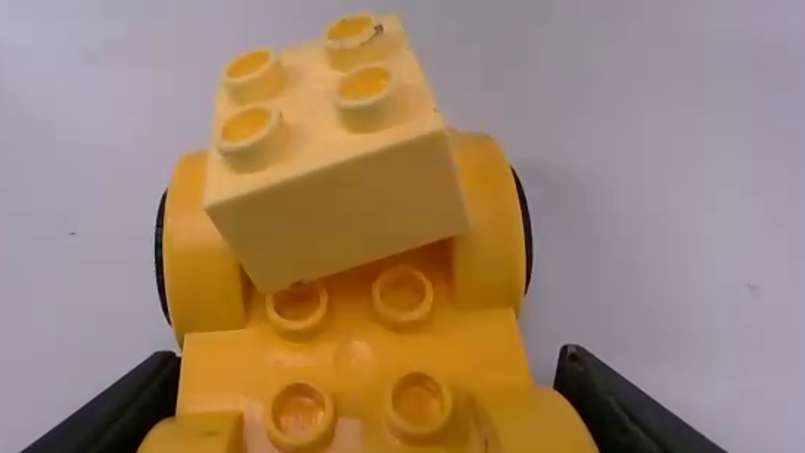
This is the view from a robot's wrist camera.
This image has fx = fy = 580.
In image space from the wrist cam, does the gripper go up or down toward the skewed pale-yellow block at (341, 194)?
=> up
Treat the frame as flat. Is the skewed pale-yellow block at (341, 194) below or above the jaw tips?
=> above
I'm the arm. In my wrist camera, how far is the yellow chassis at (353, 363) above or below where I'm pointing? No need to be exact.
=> up by 1 cm
